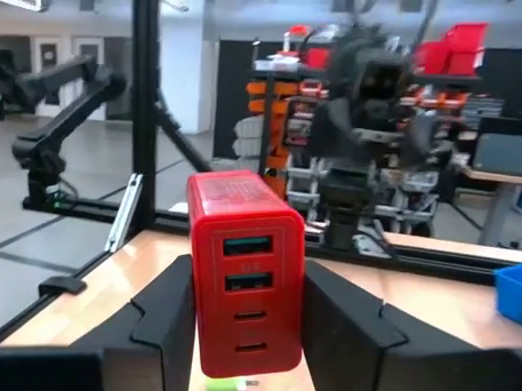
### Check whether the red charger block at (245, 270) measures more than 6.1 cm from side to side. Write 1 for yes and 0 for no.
0

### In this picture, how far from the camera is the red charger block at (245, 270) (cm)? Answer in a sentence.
It's about 8.8 cm away.

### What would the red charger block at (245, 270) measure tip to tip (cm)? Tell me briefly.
6.0 cm.

